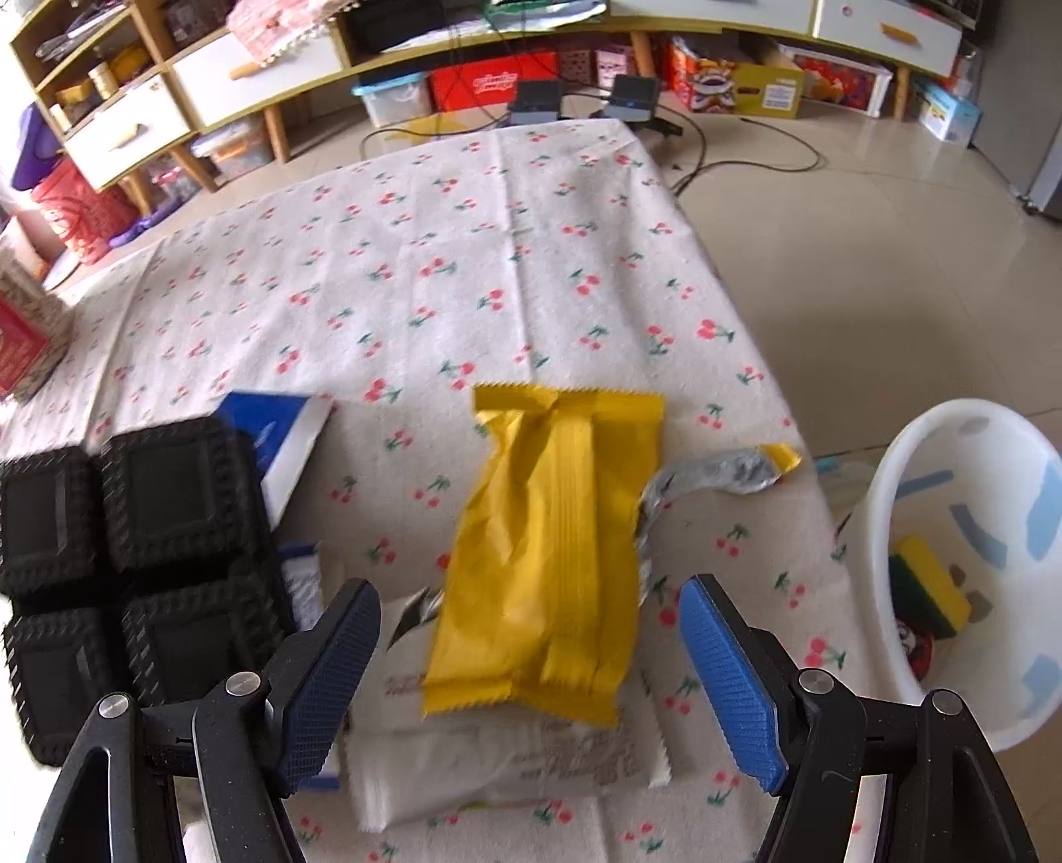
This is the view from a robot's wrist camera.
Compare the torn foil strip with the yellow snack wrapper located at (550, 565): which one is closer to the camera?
the yellow snack wrapper

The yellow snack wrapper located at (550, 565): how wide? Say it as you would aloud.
six centimetres

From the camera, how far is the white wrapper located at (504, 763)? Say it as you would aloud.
twelve centimetres

